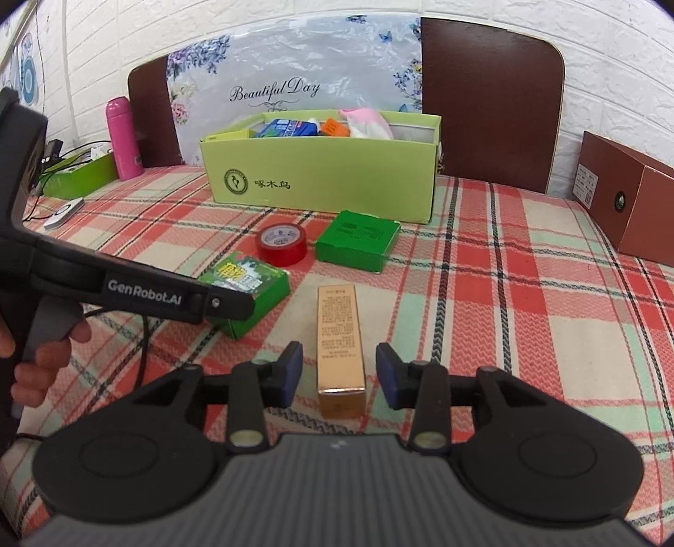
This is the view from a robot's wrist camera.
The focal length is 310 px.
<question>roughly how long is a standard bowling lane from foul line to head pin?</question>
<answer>It's about 18.3 m, or 60 feet.</answer>
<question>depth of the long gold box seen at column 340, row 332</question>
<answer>0.150 m</answer>
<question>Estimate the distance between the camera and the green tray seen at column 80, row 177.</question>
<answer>0.484 m</answer>
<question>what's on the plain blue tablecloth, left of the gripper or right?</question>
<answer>The tablecloth isn't plain blue, it's red plaid</answer>
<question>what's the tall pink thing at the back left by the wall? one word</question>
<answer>Bottle</answer>
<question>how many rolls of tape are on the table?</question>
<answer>one</answer>
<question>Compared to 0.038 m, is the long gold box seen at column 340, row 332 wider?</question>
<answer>No</answer>
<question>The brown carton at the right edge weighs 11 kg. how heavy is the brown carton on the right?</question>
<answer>11 kg</answer>
